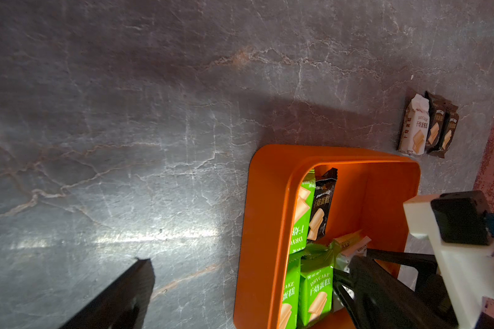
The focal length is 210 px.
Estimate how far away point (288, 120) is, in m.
0.199
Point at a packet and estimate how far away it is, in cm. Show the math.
Pixel: (325, 183)
Endpoints: (313, 240), (328, 170)
Size in the image = sqrt((328 - 313)^2 + (240 - 170)^2) = 72 px
Physical size ≈ 7.1 cm
Depth = focal length * physical size / size in the image = 210 * 7.1 / 72 = 20.7 cm
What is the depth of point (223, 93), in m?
0.162
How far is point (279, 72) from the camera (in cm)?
18.4
